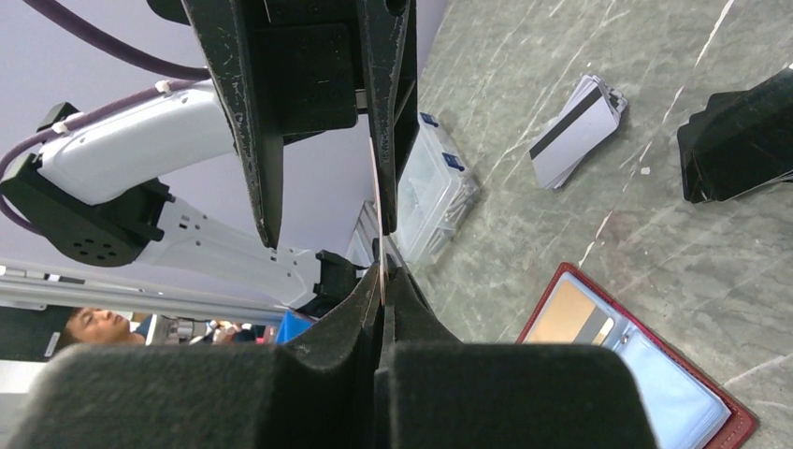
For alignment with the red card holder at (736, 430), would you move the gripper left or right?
right
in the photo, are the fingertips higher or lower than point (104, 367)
higher
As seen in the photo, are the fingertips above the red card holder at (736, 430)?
yes
